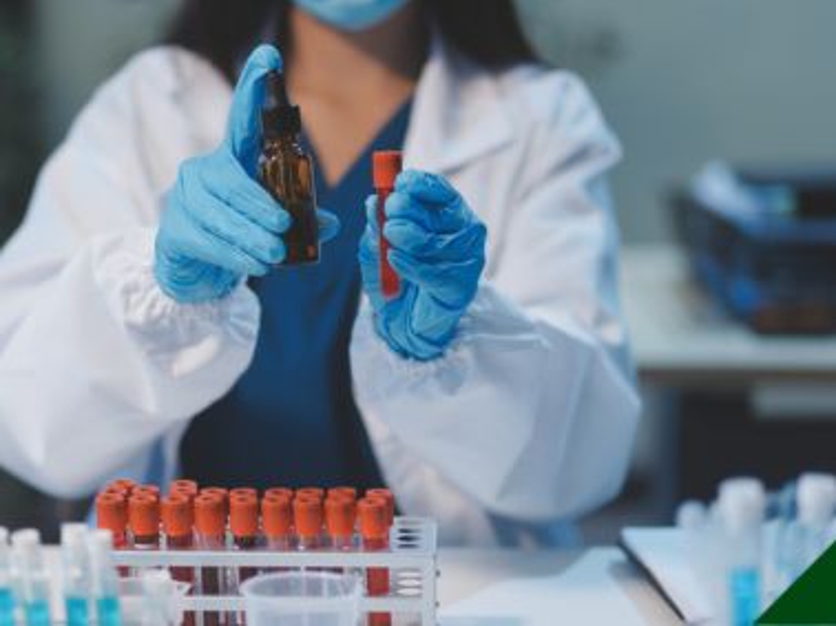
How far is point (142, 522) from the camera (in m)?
1.118
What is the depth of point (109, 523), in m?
1.120
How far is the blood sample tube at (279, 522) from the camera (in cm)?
112.2
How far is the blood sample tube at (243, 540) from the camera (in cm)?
112.4
